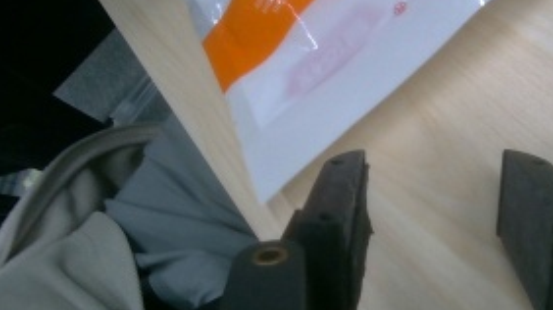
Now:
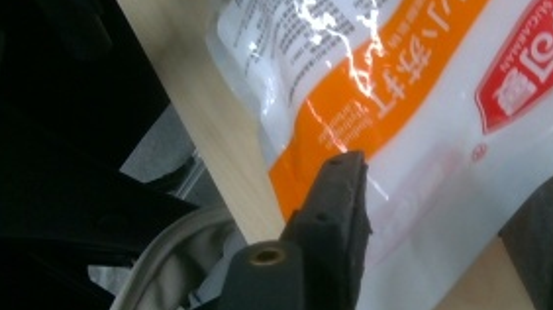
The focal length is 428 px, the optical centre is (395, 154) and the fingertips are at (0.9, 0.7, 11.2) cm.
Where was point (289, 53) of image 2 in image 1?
out of view
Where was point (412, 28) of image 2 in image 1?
out of view
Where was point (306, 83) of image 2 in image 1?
out of view
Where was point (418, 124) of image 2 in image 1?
out of view
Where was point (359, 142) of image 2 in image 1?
[289, 3]
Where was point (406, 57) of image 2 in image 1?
out of view
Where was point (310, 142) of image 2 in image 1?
[247, 8]
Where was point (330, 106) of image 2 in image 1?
out of view
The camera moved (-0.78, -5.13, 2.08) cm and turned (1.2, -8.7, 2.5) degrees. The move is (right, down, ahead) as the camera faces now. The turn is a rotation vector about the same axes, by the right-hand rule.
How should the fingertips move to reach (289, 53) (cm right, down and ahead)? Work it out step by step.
In image 1: out of view, so can't triangulate
Depth ≈ 16.6 cm
Right of the camera = (x − centre x) × depth ÷ focal length = (289 − 395) × 16.6 ÷ 428 = -4.1 cm
Down from the camera = (y − centre y) × depth ÷ focal length = (53 − 154) × 16.6 ÷ 428 = -3.9 cm
Offset = (right, down, depth) − fingertips = (-4.1, -3.9, 16.6) − (0.9, 0.7, 11.2) = (-5.0, -4.6, 5.4) cm
Is that point where the fingertips would close? no
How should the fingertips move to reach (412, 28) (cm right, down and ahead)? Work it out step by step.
In image 1: out of view, so can't triangulate
Depth ≈ 14.2 cm
Right of the camera = (x − centre x) × depth ÷ focal length = (412 − 395) × 14.2 ÷ 428 = 0.6 cm
Down from the camera = (y − centre y) × depth ÷ focal length = (28 − 154) × 14.2 ÷ 428 = -4.2 cm
Offset = (right, down, depth) − fingertips = (0.6, -4.2, 14.2) − (0.9, 0.7, 11.2) = (-0.3, -4.9, 3.0) cm
Is that point where the fingertips would close? no
